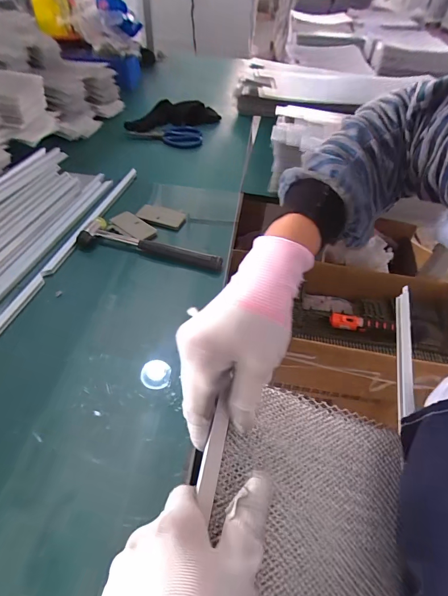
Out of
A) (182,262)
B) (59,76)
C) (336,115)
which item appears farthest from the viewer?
(59,76)

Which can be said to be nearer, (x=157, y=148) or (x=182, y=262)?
(x=182, y=262)

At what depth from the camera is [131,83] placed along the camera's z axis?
1235 millimetres

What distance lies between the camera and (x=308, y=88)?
108.4 cm

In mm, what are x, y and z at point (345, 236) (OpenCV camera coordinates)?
(104, -53, 282)

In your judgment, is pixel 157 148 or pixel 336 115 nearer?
pixel 336 115

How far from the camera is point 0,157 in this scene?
2.020 ft

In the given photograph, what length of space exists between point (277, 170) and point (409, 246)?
2.364ft

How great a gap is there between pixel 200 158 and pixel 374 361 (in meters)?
0.671

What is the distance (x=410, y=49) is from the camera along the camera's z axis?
174.3 centimetres

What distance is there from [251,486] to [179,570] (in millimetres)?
60

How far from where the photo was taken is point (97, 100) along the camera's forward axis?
0.963 m

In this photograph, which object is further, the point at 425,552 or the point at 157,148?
the point at 157,148

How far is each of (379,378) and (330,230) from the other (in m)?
0.543

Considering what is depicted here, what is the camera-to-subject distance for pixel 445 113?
239mm

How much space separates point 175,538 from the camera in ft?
0.564

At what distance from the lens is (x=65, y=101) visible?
0.790 m

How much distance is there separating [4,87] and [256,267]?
69.9cm

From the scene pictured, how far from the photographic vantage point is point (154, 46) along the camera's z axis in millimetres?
1504

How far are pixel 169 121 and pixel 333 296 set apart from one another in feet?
2.345

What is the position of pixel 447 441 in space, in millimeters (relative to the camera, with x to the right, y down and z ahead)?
(143, 92, 210)

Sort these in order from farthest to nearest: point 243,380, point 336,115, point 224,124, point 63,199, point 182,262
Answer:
point 224,124 → point 336,115 → point 63,199 → point 182,262 → point 243,380

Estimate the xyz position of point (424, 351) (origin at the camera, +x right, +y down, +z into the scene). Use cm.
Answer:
(48.3, 12.9, 79.1)
